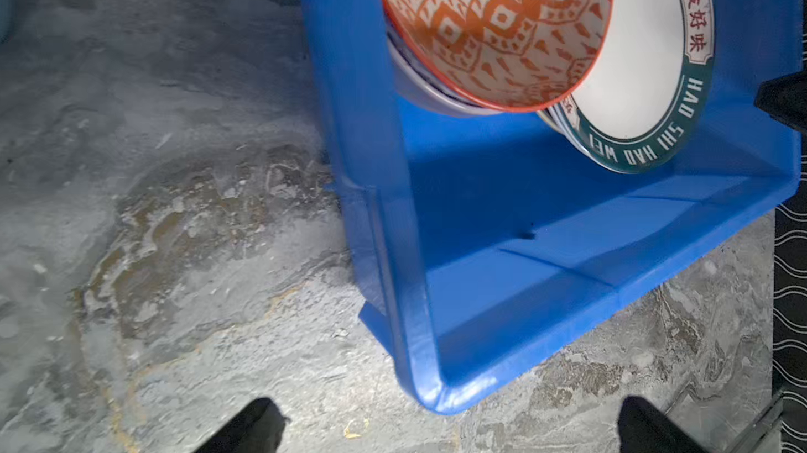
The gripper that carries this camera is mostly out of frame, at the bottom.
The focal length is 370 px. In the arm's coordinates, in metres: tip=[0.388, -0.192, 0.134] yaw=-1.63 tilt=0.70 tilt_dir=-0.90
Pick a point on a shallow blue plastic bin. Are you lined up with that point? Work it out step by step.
Shallow blue plastic bin: at (503, 248)
Where the gripper would land if lowered vertically: (399, 372)
Offset right in the picture: about 0.115 m
Offset up in the picture: about 0.019 m
Picture right, in the arm's axes = (cos(yaw), sin(yaw)) = (cos(-1.63), sin(-1.63)) = (-0.059, -0.998)
Picture up, in the arm's axes = (-sin(yaw), cos(yaw)) = (0.998, -0.059)
Move = offset right * picture right + offset up * picture up = 0.115 * (-0.059, -0.998) + 0.019 * (0.998, -0.059) = (0.012, -0.116) m
Goal = tip + move = (0.388, -0.192) + (0.012, -0.116) = (0.400, -0.308) m
Length of the move = sqrt(0.012^2 + (-0.116)^2) = 0.117 m
Lined up (within 0.02 m)? 0.117 >= 0.02, so no
